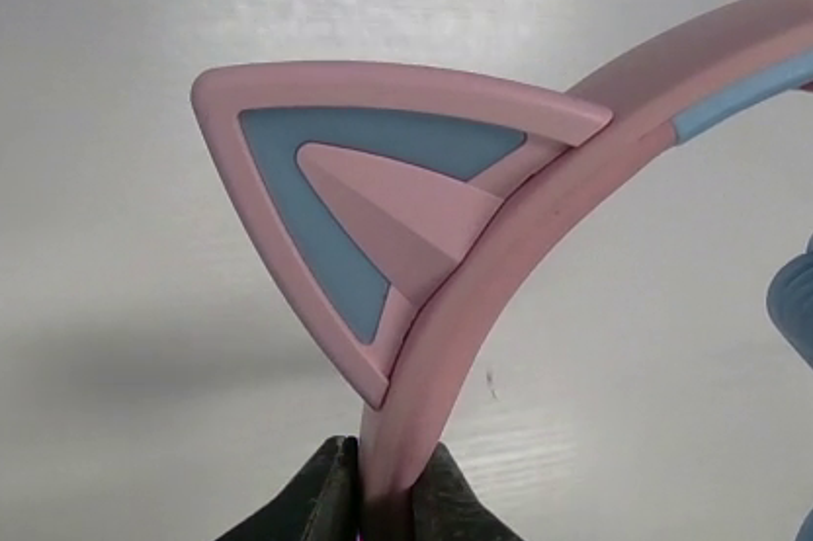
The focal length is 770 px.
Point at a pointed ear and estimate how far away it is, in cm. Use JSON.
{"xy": [364, 172], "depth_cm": 11.1}
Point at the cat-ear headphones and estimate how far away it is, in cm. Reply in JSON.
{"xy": [403, 194], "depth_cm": 11.2}
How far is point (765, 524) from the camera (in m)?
0.41
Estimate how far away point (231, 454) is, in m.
0.29
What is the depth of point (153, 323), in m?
0.28
